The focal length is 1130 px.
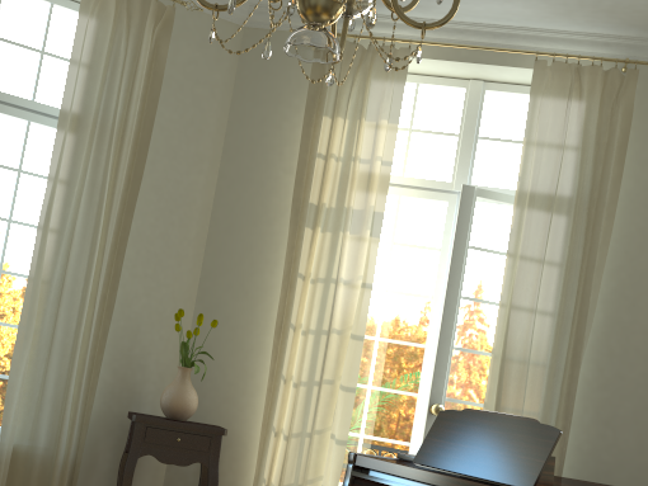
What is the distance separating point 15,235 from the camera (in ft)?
20.7

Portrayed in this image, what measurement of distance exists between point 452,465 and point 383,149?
90.3 inches

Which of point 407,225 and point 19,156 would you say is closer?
point 19,156

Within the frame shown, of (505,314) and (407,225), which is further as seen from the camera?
(407,225)

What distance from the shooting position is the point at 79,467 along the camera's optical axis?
597cm

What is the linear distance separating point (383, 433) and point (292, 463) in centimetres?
68

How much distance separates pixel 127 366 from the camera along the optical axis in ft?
20.8

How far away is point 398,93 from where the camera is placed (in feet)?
21.0

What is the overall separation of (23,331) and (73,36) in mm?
1818

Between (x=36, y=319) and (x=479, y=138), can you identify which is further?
(x=479, y=138)

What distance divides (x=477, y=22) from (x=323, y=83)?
0.93m

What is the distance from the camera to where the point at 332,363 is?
6245 mm

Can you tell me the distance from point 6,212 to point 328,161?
184 centimetres

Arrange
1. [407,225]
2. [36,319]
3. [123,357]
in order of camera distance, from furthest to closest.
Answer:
1. [407,225]
2. [123,357]
3. [36,319]

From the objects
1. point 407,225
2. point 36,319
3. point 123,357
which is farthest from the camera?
point 407,225

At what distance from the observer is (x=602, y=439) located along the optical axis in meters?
6.07

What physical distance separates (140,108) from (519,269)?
226 centimetres

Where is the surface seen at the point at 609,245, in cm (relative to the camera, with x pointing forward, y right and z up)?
(608, 152, -2)

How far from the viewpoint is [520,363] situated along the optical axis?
19.7 feet

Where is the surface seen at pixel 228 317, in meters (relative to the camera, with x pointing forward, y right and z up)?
(6.54, -0.56, -0.44)

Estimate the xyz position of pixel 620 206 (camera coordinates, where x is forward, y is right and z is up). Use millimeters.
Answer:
(6255, 1623, 200)

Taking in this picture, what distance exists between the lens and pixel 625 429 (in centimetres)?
606

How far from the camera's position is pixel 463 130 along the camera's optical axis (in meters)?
6.77
